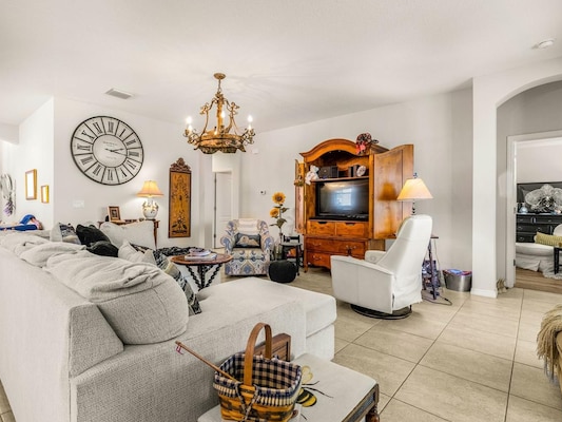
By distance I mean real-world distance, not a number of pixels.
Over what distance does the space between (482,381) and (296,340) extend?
4.49 ft

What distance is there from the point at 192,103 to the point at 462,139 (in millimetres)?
3938

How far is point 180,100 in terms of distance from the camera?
4480mm

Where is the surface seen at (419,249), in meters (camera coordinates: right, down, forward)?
(1.33, 0.37, 3.02)

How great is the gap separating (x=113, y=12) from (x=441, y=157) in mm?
4299

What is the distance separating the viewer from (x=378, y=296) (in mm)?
2988

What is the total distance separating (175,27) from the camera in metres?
2.64

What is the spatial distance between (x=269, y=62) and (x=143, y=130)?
303cm

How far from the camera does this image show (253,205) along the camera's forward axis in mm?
6851

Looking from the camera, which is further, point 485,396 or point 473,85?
point 473,85

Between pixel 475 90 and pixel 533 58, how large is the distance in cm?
59

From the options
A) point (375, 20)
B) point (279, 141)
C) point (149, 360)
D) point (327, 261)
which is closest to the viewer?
point (149, 360)

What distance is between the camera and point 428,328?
9.38 feet

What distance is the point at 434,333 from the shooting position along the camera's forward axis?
275cm

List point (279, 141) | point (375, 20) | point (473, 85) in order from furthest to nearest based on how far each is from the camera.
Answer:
point (279, 141) > point (473, 85) > point (375, 20)

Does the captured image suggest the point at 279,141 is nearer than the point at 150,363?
No

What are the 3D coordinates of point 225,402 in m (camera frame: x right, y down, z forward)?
(-0.17, 0.57, 0.91)

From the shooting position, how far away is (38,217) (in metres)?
4.92

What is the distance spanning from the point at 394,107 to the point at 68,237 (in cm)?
467

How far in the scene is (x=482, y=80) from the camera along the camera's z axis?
3787 millimetres

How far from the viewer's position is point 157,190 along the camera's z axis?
511 centimetres

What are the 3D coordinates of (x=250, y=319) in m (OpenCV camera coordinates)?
(-0.14, 0.47, 1.34)

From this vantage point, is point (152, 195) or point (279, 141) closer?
point (152, 195)
